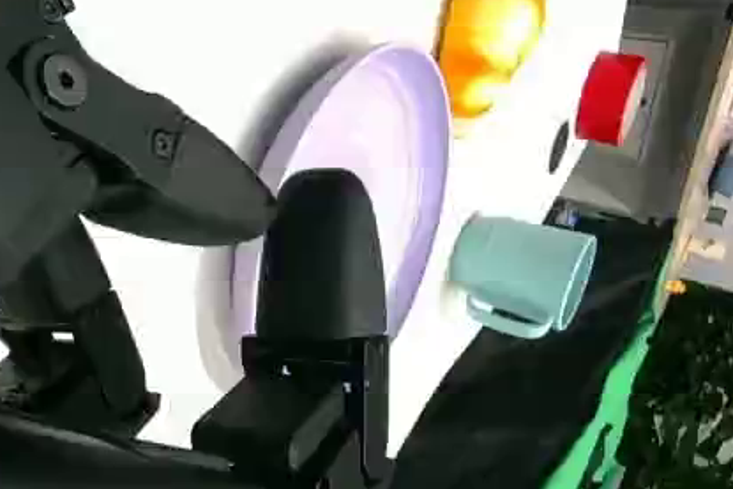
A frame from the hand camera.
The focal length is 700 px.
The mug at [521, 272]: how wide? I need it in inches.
4 inches, roughly.

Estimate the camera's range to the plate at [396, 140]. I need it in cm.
About 39 centimeters.

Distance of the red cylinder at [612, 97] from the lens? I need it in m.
The depth is 0.72 meters.

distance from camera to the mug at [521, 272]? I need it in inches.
Roughly 21 inches from the viewpoint.

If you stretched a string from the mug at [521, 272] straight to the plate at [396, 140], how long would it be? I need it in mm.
Looks like 198 millimeters.

